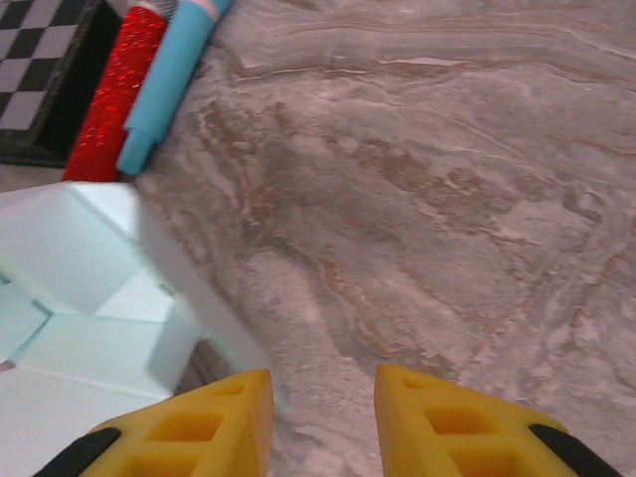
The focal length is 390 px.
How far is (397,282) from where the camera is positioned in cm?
26.4

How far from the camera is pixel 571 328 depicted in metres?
0.229

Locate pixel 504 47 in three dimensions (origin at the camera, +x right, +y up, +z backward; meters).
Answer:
(0.144, 0.149, -0.299)

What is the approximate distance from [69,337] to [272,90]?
0.820 feet

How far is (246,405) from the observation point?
0.072 meters

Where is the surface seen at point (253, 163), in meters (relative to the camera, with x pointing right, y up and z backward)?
(-0.055, 0.063, -0.325)

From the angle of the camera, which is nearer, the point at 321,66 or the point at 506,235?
the point at 506,235

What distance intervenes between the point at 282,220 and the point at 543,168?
0.188 m

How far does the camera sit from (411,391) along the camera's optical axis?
0.252ft

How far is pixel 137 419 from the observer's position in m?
0.068

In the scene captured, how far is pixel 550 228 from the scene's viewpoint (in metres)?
0.250

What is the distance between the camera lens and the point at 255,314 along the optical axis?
0.929ft

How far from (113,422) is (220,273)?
0.237m

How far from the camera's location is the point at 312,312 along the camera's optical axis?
10.73 inches

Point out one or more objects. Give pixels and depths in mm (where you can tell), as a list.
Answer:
- red tube (114, 89): 344 mm
- box (79, 298)

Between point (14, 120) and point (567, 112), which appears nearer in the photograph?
point (567, 112)

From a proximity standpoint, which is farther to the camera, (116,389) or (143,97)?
(143,97)

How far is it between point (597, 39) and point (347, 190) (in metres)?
0.213
